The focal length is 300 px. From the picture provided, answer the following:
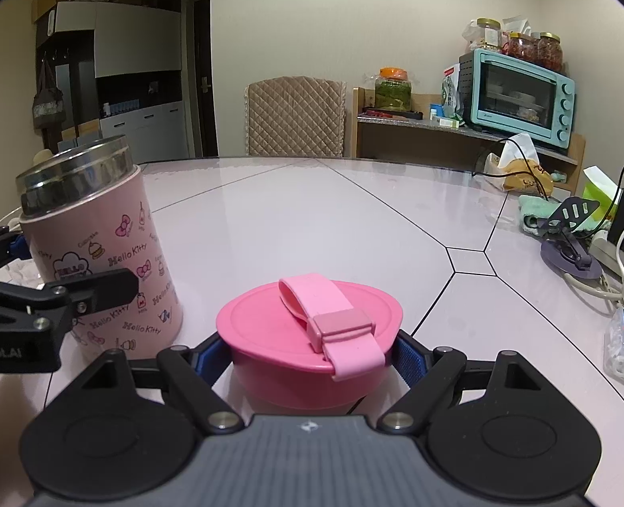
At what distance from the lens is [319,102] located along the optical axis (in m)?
1.094

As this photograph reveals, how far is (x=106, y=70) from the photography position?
5.302ft

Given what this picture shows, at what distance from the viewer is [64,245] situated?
106 millimetres

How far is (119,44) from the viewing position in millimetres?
1615

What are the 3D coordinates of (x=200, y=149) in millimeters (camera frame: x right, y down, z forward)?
(-1231, -1162, 2991)

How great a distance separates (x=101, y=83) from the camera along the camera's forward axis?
1.707 meters

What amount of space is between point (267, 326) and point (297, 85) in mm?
1199

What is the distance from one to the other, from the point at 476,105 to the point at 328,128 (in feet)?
1.927

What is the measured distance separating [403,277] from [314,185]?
245mm

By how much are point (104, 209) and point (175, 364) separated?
88 mm

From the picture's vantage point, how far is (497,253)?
0.881 feet

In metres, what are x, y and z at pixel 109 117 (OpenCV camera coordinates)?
(-1.617, -1.109, 1.786)

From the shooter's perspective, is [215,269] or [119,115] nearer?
[215,269]

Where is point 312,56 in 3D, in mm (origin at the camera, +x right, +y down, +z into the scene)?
(2, -860, 1095)

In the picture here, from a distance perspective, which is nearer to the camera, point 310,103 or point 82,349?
point 82,349

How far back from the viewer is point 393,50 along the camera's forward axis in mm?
997

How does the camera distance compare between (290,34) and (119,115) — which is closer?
(290,34)

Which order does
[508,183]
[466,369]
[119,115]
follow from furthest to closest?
[119,115] > [508,183] > [466,369]

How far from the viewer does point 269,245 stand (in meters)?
0.285

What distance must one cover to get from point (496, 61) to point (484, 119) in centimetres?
23.1

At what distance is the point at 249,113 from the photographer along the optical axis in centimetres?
114.9

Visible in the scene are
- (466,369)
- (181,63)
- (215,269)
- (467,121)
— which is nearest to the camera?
(466,369)

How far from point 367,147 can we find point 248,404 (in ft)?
3.928
